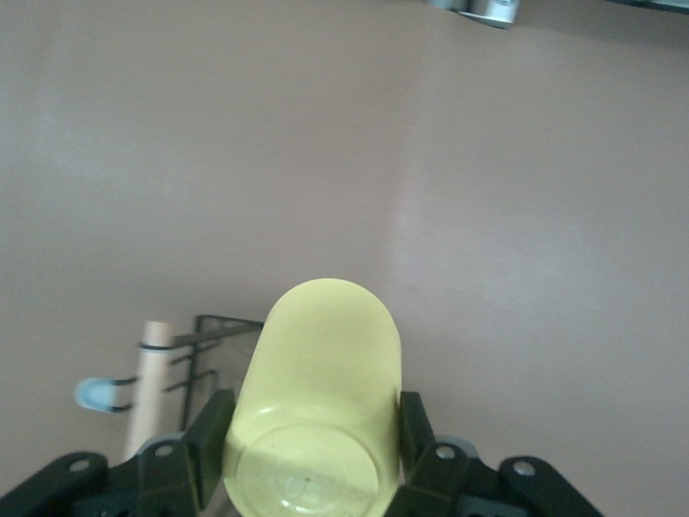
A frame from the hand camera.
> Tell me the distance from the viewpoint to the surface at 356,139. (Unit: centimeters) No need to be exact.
41 centimeters.
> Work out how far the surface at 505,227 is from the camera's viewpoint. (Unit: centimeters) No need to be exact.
38 centimeters.
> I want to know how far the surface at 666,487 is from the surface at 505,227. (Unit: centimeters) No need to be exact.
25 centimeters.
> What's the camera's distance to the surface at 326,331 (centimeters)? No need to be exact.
16 centimeters.
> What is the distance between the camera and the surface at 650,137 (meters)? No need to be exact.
0.36 meters.
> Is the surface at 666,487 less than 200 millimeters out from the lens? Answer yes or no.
No.
